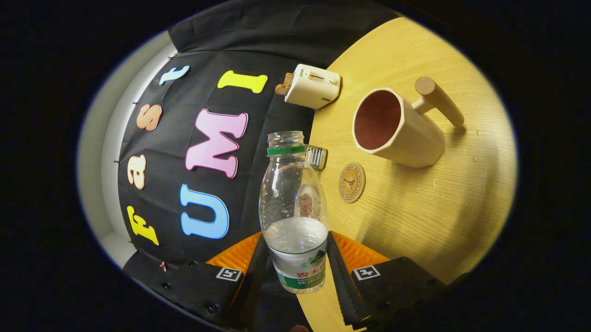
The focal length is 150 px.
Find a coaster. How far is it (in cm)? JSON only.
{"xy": [352, 179], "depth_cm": 29.5}
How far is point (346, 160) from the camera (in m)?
0.34
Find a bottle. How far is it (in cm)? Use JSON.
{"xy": [292, 202], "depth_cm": 10.6}
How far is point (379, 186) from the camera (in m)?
0.22
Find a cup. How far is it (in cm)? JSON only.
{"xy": [397, 134], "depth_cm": 9.8}
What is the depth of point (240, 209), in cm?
64.9
